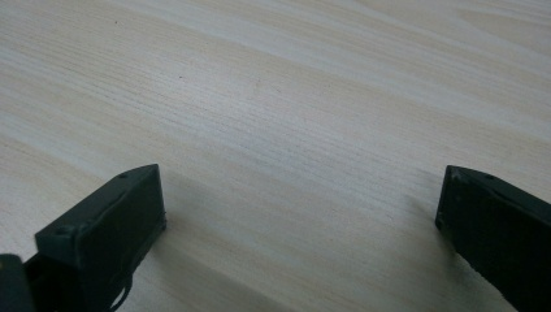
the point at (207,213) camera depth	9.9 cm
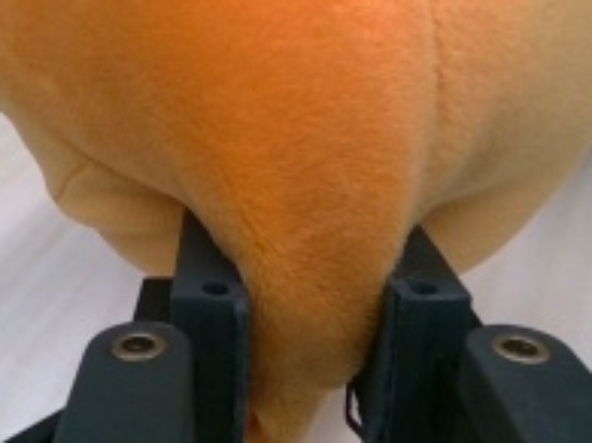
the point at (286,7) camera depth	7.0 cm
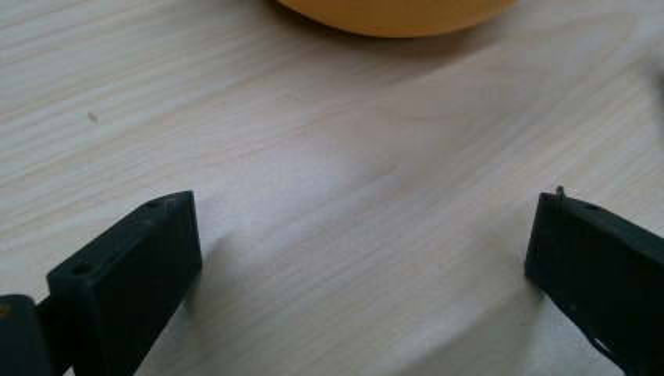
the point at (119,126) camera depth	11.9 cm
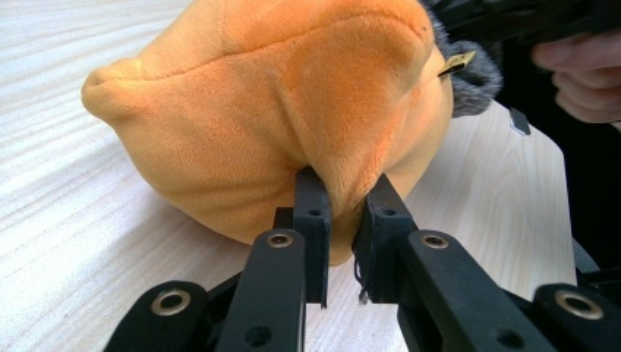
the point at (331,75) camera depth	8.0 cm
